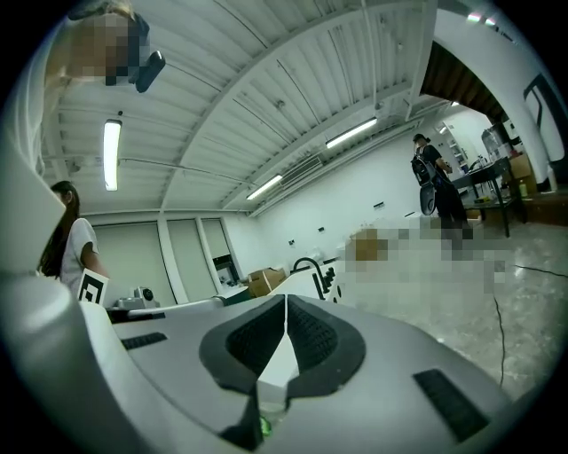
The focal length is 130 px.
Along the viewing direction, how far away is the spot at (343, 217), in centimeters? ~373.9 cm
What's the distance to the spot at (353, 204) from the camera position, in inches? ~140.0 in
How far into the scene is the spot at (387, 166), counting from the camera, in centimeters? ~297.8 cm
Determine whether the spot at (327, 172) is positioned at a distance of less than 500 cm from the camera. yes
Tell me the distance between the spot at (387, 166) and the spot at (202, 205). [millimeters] ~5225 mm
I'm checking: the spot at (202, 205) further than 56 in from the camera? yes
